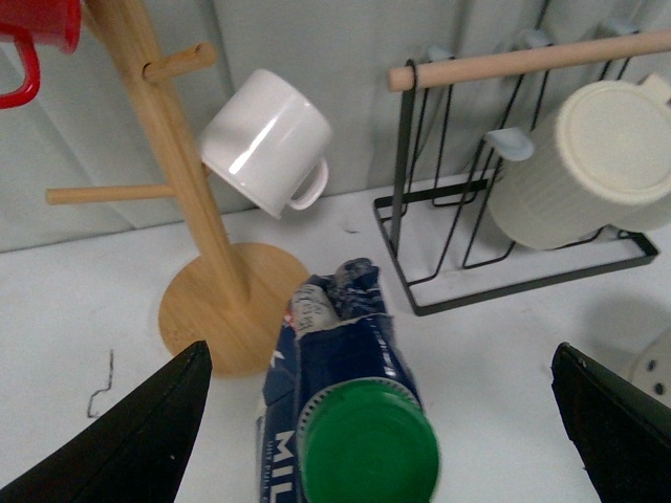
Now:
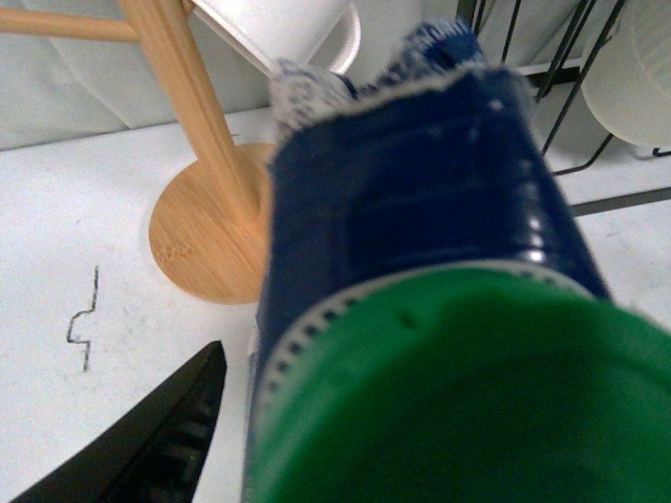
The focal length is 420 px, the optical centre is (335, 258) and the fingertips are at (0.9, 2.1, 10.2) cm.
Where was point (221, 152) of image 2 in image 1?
[224, 260]
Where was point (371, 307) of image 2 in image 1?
[333, 394]
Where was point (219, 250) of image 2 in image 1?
[218, 334]
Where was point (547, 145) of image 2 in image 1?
[472, 240]
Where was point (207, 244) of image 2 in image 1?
[207, 329]
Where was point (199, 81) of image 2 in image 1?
[212, 215]
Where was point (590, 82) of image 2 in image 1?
[493, 202]
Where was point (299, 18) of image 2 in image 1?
[284, 175]
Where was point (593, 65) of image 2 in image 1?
[494, 191]
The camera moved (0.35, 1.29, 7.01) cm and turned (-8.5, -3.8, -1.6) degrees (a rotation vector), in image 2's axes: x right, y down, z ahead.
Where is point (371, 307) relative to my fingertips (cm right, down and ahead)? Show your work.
Match in image 1: (333, 394)
Lens distortion: small, but the shift is too small to rely on once the turn is undone
Depth by eye ≈ 8.6 cm
Right of the camera = (x - centre x) * depth / focal length = (371 - 335) * 8.6 / 420 = 0.7 cm
Down from the camera = (y - centre y) * depth / focal length = (307 - 258) * 8.6 / 420 = 1.0 cm
From the fingertips = (right, down, depth) - fingertips = (0.7, 1.0, 8.6) - (0.9, 2.1, 10.2) = (-0.2, -1.1, -1.6) cm
Between the fingers? maybe
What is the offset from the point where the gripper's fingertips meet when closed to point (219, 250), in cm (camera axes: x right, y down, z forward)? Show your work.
Match in image 1: (218, 334)
Lens distortion: small
With the camera's turn undone = (218, 334) rotated by (8.5, 3.8, 1.6) degrees = (248, 267)
Shift in x = 248 - 219 = 29 px
Pixels from centre = 248 - 335 = -87 px
Depth = (focal length * move right - pixels from centre * move ahead) / shift = (420 * 0.35 - (-87) * 7.01) / 29 = (147 - (-609.87)) / 29 = 756.87 / 29 = 26.1 cm
Right of the camera = (x - centre x) * depth / focal length = (219 - 335) * 26.1 / 420 = -7.2 cm
Down from the camera = (y - centre y) * depth / focal length = (250 - 258) * 26.1 / 420 = -0.5 cm
From the fingertips = (right, down, depth) - fingertips = (-7.2, -0.5, 26.1) - (0.9, 2.1, 10.2) = (-8.1, -2.6, 15.9) cm
Between the fingers? no
